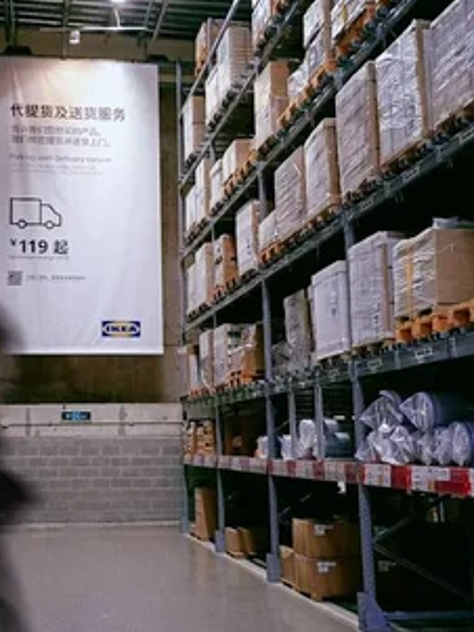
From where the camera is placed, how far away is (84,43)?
596 inches

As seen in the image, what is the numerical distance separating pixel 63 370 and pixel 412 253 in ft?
31.0

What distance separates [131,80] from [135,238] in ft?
8.17

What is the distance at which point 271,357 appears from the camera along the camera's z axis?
9.51 meters

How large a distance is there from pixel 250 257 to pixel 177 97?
20.1 feet

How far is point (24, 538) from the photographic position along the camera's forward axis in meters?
12.4

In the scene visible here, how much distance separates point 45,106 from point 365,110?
8.61 metres

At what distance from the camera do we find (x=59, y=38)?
49.5ft

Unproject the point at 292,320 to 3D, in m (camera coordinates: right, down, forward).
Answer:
(0.50, 0.03, 8.74)

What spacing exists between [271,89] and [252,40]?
1.36m

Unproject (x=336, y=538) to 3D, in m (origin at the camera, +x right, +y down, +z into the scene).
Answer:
(0.78, 1.77, 7.82)

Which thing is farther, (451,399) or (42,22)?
(42,22)

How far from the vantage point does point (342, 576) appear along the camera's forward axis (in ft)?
25.6

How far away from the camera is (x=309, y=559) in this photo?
792 centimetres

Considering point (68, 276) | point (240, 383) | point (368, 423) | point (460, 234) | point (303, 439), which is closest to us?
point (460, 234)

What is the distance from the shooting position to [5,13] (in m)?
14.2

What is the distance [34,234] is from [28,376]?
7.33 feet

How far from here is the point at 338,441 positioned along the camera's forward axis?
25.4ft

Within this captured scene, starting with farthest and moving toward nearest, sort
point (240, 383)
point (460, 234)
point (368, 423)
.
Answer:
1. point (240, 383)
2. point (368, 423)
3. point (460, 234)

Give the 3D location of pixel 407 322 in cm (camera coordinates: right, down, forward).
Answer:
(103, 3, 592)

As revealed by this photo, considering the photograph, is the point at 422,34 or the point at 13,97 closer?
the point at 422,34

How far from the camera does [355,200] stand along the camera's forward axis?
693 centimetres

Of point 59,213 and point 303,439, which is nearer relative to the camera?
point 303,439
